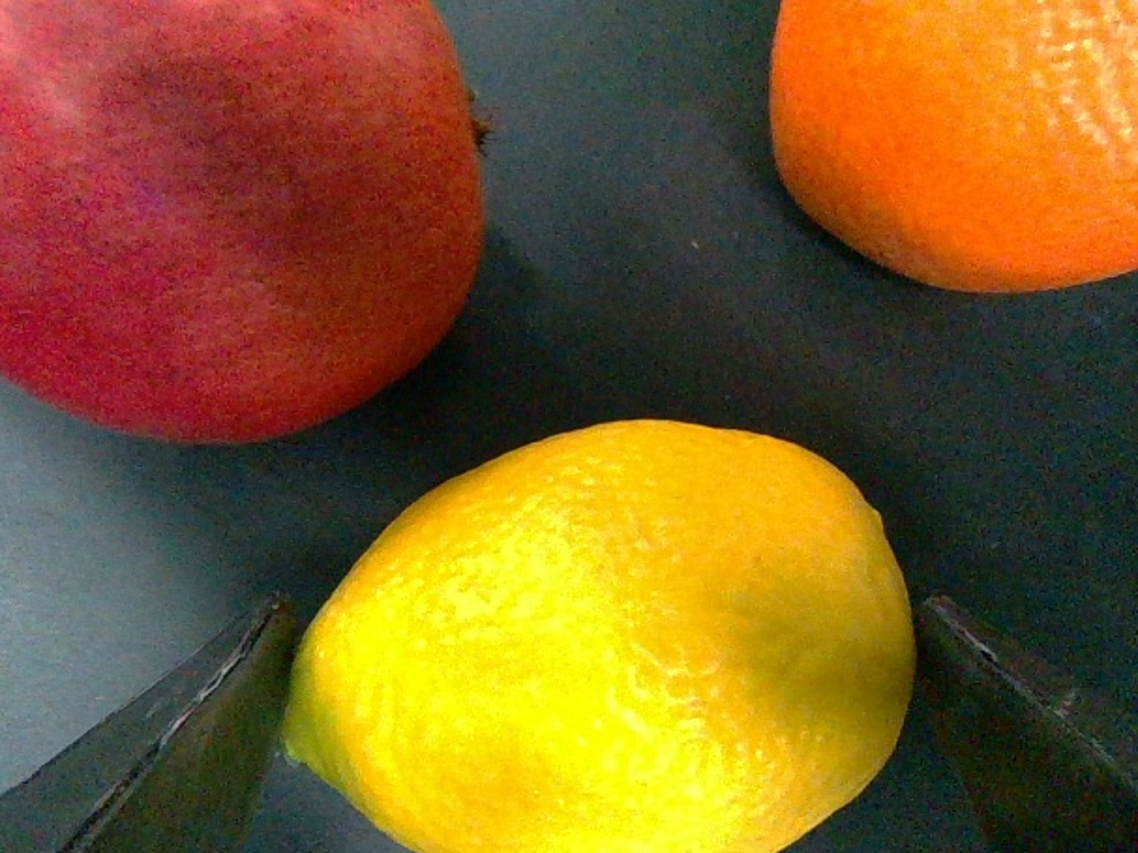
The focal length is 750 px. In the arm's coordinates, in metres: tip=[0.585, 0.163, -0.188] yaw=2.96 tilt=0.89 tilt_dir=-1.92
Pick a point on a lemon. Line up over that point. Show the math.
Lemon: pixel (604, 657)
Going straight down, the gripper lands at: (597, 626)
Gap right in the picture ≈ -0.006 m
Gap up in the picture ≈ -0.006 m
Picture right, in the arm's axes = (cos(yaw), sin(yaw)) = (cos(2.96), sin(2.96)) = (-0.984, 0.181)
Picture up, in the arm's axes = (-sin(yaw), cos(yaw)) = (-0.181, -0.984)
Move = gap right * picture right + gap up * picture up = -0.006 * (-0.984, 0.181) + (-0.006) * (-0.181, -0.984) = (0.007, 0.005) m
New position = tip + move = (0.585, 0.163) + (0.007, 0.005) = (0.592, 0.168) m
Distance to move = sqrt(0.007^2 + 0.005^2) = 0.009 m
Already lined up (within 0.02 m)? 0.009 < 0.02, so yes
